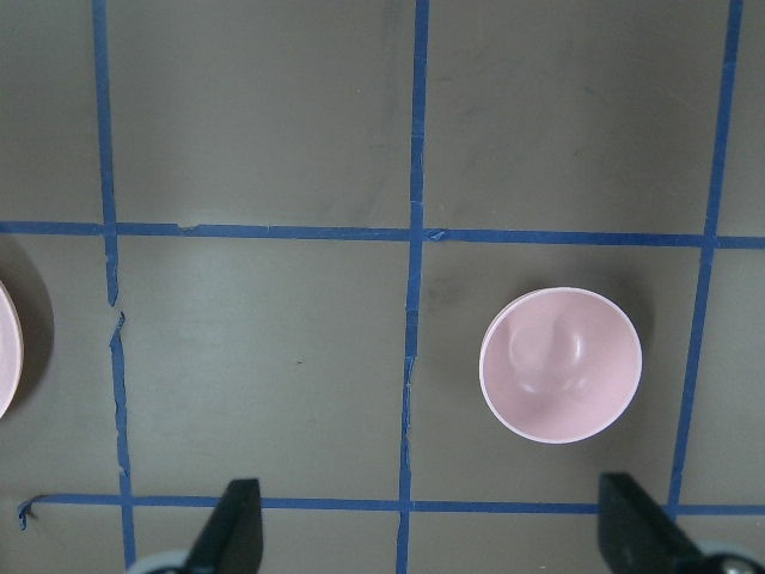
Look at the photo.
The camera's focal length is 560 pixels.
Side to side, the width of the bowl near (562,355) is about 11.7 centimetres.
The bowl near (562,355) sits 45.8 centimetres from the camera.
